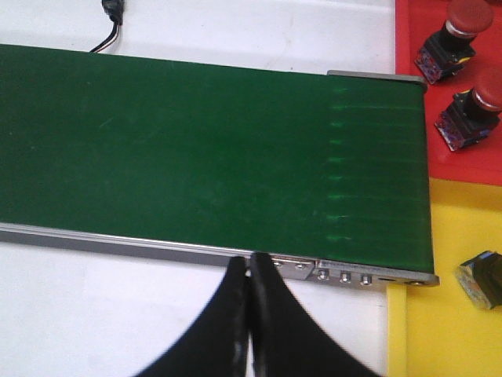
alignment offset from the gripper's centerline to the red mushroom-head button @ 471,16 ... Right by 7.0in / up by 3.3in.
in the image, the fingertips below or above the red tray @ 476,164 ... Below.
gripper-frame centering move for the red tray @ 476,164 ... Right by 7.9in / down by 1.5in.
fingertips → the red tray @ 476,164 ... 12.2in.
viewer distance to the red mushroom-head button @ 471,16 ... 12.6in.
